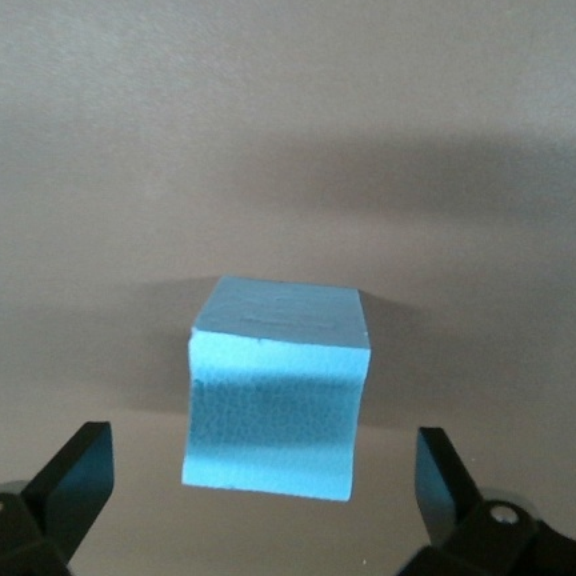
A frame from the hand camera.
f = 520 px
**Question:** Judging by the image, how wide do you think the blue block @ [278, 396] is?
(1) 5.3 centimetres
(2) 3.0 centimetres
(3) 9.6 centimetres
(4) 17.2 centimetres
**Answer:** (1) 5.3 centimetres

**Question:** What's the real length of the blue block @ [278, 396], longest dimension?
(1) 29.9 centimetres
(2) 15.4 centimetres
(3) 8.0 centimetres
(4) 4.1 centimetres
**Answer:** (3) 8.0 centimetres

